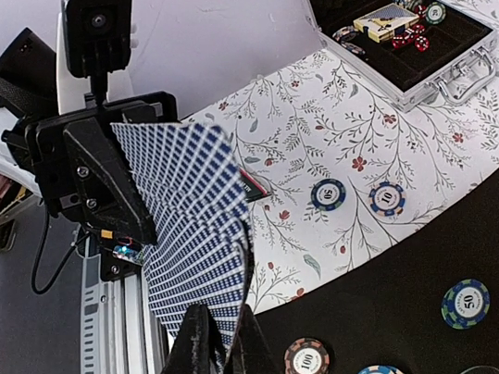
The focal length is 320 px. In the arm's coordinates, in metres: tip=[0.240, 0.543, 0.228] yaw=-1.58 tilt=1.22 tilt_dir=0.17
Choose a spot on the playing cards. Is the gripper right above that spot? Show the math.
Playing cards: pixel (188, 204)
Where the gripper would land: (323, 353)
Gap right in the image ≈ 0.005 m (measured in the arm's xy plane; from this camera angle, the point appears left of the landing spot)
Gap up in the image ≈ 0.026 m
Image right, in the arm's axes = (cos(yaw), sin(yaw)) = (cos(-1.58), sin(-1.58)) = (-0.009, -1.000)
Image up, in the arm's axes = (-sin(yaw), cos(yaw)) = (1.000, -0.009)
Move = gap right * image right + gap up * image up = 0.005 * (-0.009, -1.000) + 0.026 * (1.000, -0.009) = (0.026, -0.005) m
Goal = tip + move = (0.240, 0.543) + (0.026, -0.005) = (0.266, 0.538) m
Distance to move = sqrt(0.026^2 + (-0.005)^2) = 0.026 m
Lined up (within 0.02 m)? 0.026 >= 0.02, so no
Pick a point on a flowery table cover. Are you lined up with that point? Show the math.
Flowery table cover: pixel (335, 130)
Where the gripper would land: (323, 353)
Gap right in the image ≈ 0.066 m
Gap up in the image ≈ 0.254 m
Image right, in the arm's axes = (cos(yaw), sin(yaw)) = (cos(-1.58), sin(-1.58)) = (-0.009, -1.000)
Image up, in the arm's axes = (-sin(yaw), cos(yaw)) = (1.000, -0.009)
Move = gap right * image right + gap up * image up = 0.066 * (-0.009, -1.000) + 0.254 * (1.000, -0.009) = (0.253, -0.068) m
Goal = tip + move = (0.240, 0.543) + (0.253, -0.068) = (0.493, 0.475) m
Distance to move = sqrt(0.253^2 + (-0.068)^2) = 0.262 m
Lined up (within 0.02 m)? 0.262 >= 0.02, so no
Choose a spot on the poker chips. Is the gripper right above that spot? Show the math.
Poker chips: pixel (463, 303)
Where the gripper would land: (323, 353)
Gap right in the image ≈ 0.129 m
Gap up in the image ≈ 0.007 m
Image right, in the arm's axes = (cos(yaw), sin(yaw)) = (cos(-1.58), sin(-1.58)) = (-0.009, -1.000)
Image up, in the arm's axes = (-sin(yaw), cos(yaw)) = (1.000, -0.009)
Move = gap right * image right + gap up * image up = 0.129 * (-0.009, -1.000) + 0.007 * (1.000, -0.009) = (0.006, -0.129) m
Goal = tip + move = (0.240, 0.543) + (0.006, -0.129) = (0.246, 0.414) m
Distance to move = sqrt(0.006^2 + (-0.129)^2) = 0.129 m
Lined up (within 0.02 m)? 0.129 >= 0.02, so no
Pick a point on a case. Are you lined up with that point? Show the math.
Case: pixel (427, 88)
Where the gripper would land: (323, 353)
Gap right in the image ≈ 0.196 m
Gap up in the image ≈ 0.248 m
Image right, in the arm's axes = (cos(yaw), sin(yaw)) = (cos(-1.58), sin(-1.58)) = (-0.009, -1.000)
Image up, in the arm's axes = (-sin(yaw), cos(yaw)) = (1.000, -0.009)
Move = gap right * image right + gap up * image up = 0.196 * (-0.009, -1.000) + 0.248 * (1.000, -0.009) = (0.246, -0.198) m
Goal = tip + move = (0.240, 0.543) + (0.246, -0.198) = (0.486, 0.345) m
Distance to move = sqrt(0.246^2 + (-0.198)^2) = 0.316 m
Lined up (within 0.02 m)? 0.316 >= 0.02, so no
